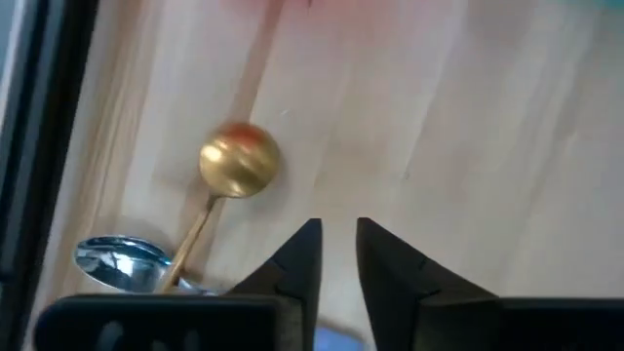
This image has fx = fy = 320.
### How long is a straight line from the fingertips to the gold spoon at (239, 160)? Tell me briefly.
The separation between the fingertips and the gold spoon at (239, 160) measures 7.6 centimeters.

